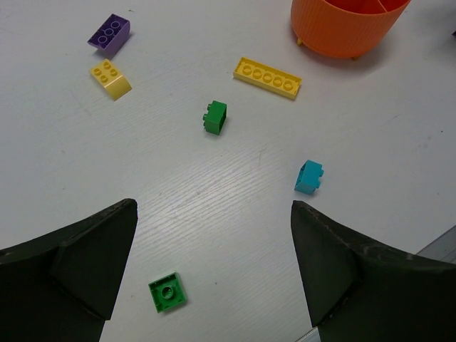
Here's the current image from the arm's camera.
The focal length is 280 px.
**If the small green brick seen at (168,295) had to go to where the purple brick seen at (110,37) is, what would the move be in the camera's left/right, up/down and forward/back directions?**
left by 109 mm, up by 337 mm and forward by 109 mm

**On the image's horizontal axis, does the purple brick seen at (110,37) fall left or right of the yellow brick seen at (251,71)?**
left

**Which way in the image, up or down, should the robot move the small green brick seen at (168,295) to put it at the yellow brick seen at (251,71)?**
up

**Is the small green brick seen at (168,295) too wide to fit between the fingers when they open to 50 mm?**
no

**Does the purple brick seen at (110,37) have a width larger than 83 mm?**
no

